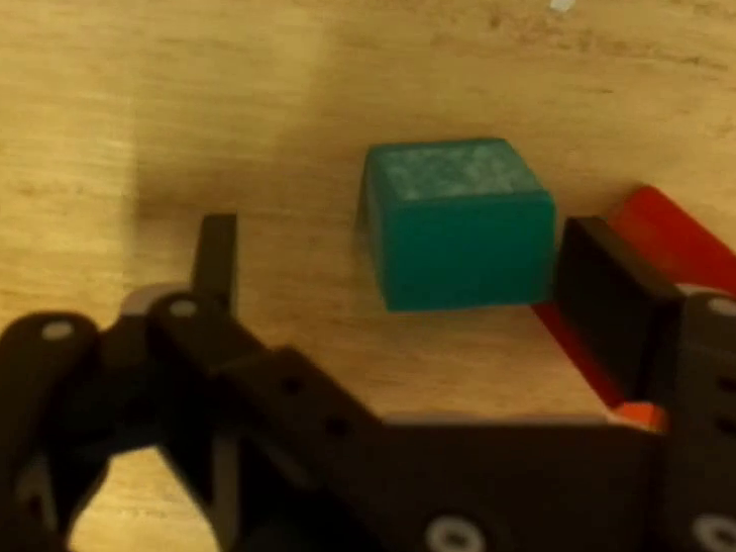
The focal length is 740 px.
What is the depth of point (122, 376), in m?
0.11
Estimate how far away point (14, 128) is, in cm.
17.1
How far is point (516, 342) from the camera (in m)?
0.19
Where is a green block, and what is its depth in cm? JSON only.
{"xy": [458, 206], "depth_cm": 14.1}
